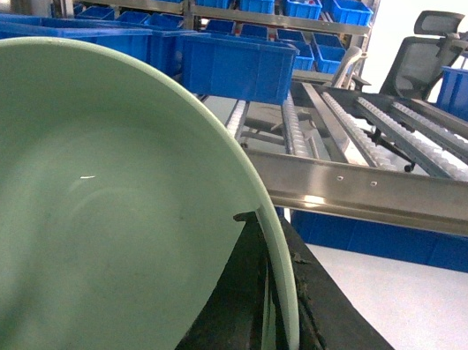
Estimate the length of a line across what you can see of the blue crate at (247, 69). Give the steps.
Physical span: about 31.7 cm
Edge pixels: (183, 60), (290, 75)
Span in pixels = sqrt((290 - 183)^2 + (75 - 60)^2) = 108 px
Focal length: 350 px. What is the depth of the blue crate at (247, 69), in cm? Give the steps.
Distance = focal length * physical span / span in pixels = 350 * 31.7 / 108 = 102.7 cm
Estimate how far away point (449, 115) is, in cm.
114.6
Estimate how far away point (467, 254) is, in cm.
85.0
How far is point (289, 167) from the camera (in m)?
0.60
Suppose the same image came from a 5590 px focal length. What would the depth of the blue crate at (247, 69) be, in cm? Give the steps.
Distance = focal length * physical span / span in pixels = 5590 * 31.7 / 108 = 1640.8 cm
